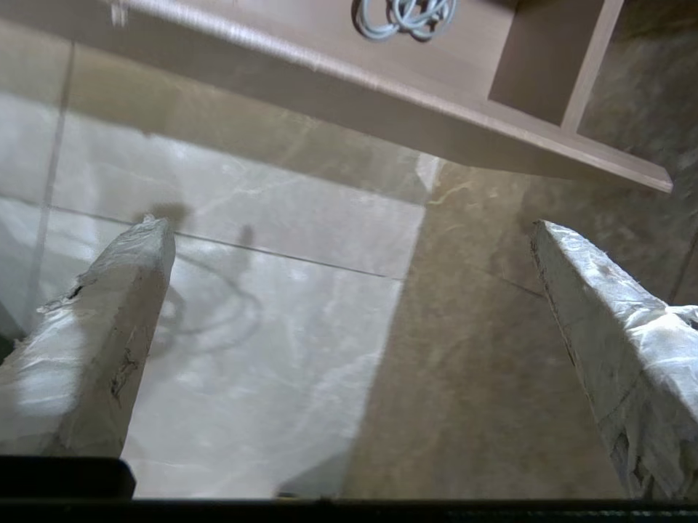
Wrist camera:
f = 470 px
Q: How far off is the surface at [549, 476] from whoever took this picture? Measure in cm. Leave out the unit.
A: 48.3
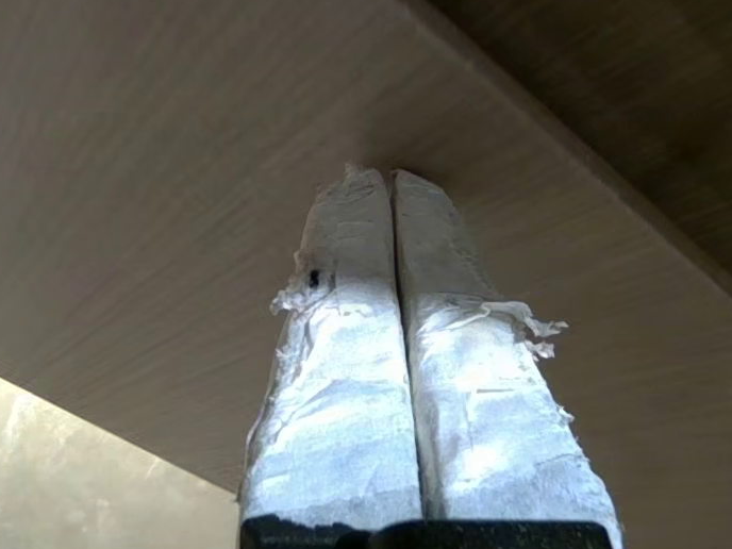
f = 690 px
Q: How far off is the surface at [151, 518] from whoever took this picture? Measure in cm. Leave out the unit.
A: 45.6
